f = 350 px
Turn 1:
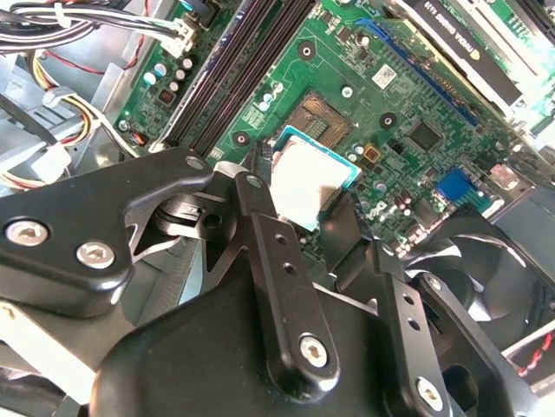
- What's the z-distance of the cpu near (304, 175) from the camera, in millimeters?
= 151
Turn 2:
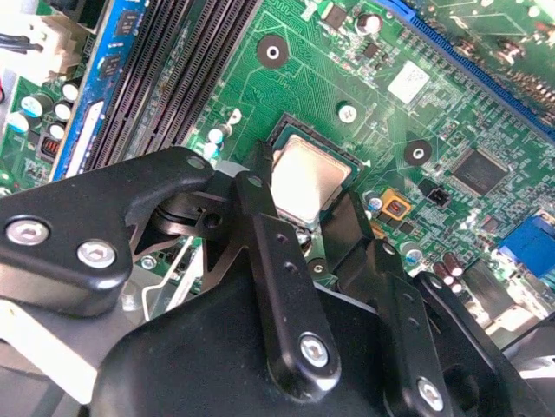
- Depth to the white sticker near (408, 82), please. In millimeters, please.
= 135
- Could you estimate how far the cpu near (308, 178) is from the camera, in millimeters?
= 149
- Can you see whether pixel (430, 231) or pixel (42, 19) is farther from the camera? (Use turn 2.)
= pixel (430, 231)
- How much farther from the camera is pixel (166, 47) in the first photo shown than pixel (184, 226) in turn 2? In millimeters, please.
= 92
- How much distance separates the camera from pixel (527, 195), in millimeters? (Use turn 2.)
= 158
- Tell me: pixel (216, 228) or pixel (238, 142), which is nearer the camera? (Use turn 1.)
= pixel (216, 228)
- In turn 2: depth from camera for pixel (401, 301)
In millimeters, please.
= 95
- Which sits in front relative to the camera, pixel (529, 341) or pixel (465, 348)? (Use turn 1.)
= pixel (465, 348)
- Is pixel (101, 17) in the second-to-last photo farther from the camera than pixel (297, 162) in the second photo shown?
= Yes.
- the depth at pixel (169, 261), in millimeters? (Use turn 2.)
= 176
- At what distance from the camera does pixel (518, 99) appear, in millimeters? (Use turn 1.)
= 167
